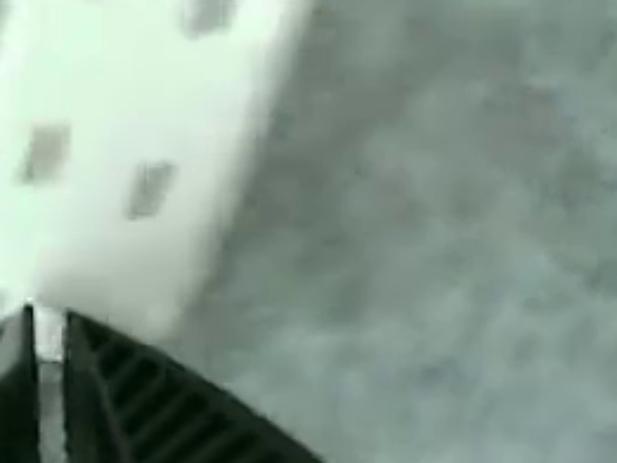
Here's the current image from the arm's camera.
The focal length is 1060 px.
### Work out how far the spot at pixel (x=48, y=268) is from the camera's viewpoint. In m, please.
0.128 meters

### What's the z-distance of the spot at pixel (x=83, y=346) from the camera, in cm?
11.6 centimeters

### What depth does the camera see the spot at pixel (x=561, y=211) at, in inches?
5.5 inches

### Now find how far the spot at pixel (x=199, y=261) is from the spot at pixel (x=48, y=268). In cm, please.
1.9 centimeters

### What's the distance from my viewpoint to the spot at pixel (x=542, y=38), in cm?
13.5 centimeters

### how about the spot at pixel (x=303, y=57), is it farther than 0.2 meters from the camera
no

